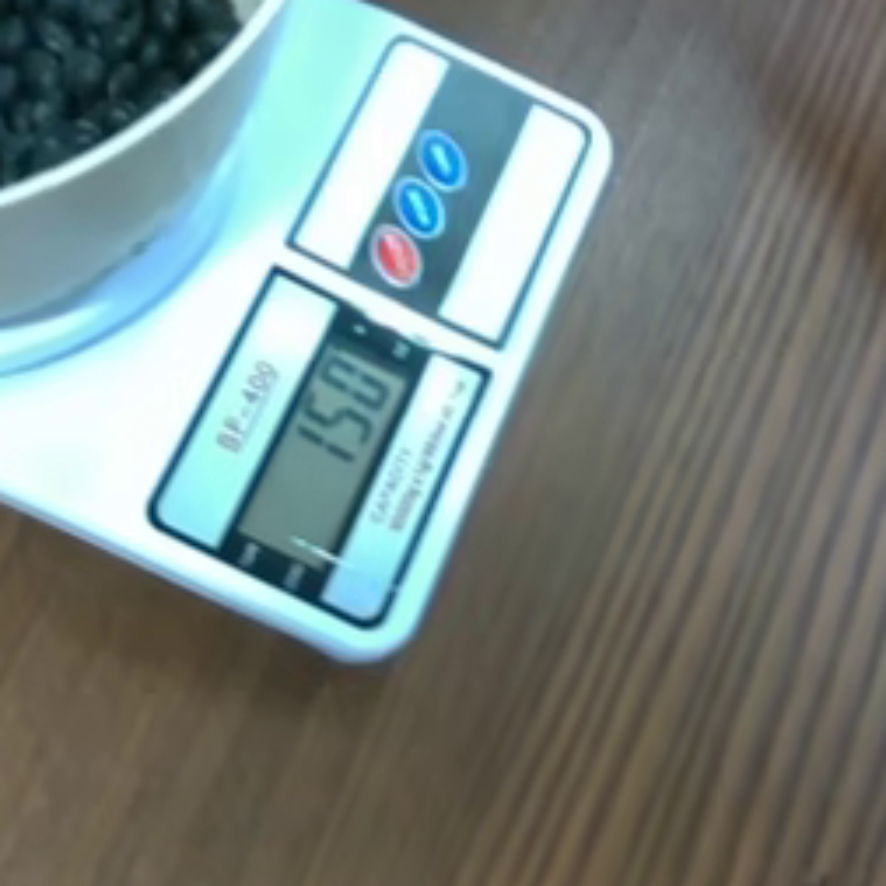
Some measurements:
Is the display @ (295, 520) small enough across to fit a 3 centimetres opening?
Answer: Yes
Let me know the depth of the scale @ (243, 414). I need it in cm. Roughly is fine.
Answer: 25 centimetres
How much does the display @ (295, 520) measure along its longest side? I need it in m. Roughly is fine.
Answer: 0.05 metres
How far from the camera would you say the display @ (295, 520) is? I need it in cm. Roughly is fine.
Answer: 25 centimetres
